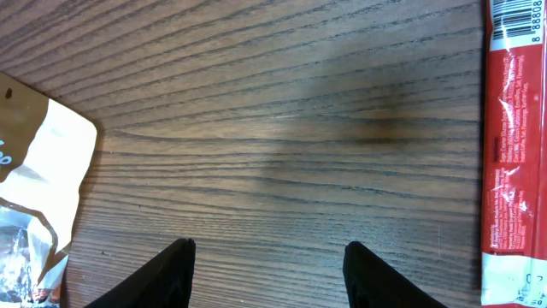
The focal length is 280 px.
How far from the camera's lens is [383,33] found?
0.119 m

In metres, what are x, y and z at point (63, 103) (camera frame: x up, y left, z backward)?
(0.033, 0.140, -0.186)

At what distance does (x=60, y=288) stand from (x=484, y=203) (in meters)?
0.313

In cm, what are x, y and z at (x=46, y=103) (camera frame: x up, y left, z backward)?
(3.3, 15.2, -18.6)

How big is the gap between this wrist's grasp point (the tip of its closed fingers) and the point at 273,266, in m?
0.078

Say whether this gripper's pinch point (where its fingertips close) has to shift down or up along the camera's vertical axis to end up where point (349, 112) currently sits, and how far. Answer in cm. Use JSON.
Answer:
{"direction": "up", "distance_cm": 5.4}

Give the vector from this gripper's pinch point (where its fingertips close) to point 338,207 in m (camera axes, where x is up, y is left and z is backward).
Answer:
(0.006, -0.035, -0.050)

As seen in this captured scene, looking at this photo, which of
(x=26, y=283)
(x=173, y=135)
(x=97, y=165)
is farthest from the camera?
(x=26, y=283)

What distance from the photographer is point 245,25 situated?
13.6 centimetres

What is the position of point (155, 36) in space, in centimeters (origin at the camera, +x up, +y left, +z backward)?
(6.5, 6.4, -15.3)

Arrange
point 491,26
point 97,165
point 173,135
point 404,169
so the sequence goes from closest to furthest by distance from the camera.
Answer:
point 491,26 → point 404,169 → point 173,135 → point 97,165

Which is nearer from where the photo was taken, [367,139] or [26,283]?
[367,139]

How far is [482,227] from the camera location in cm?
12.3

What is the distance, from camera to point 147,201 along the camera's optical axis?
7.23 inches

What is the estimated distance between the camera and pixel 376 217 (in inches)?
5.49

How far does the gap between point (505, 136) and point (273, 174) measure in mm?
103

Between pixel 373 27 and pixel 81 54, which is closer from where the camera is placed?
pixel 373 27

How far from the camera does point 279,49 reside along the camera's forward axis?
0.440 ft

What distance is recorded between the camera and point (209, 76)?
0.488 feet

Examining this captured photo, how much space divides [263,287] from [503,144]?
14.5 centimetres

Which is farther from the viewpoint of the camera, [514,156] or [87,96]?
[87,96]

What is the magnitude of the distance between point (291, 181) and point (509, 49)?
0.348 feet

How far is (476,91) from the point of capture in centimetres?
11.4

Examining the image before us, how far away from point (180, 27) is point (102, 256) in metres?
0.179

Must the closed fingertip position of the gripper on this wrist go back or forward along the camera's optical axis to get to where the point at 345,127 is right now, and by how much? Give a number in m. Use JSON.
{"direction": "forward", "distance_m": 0.039}

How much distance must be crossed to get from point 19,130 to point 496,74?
0.918ft

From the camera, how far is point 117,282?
0.701 ft
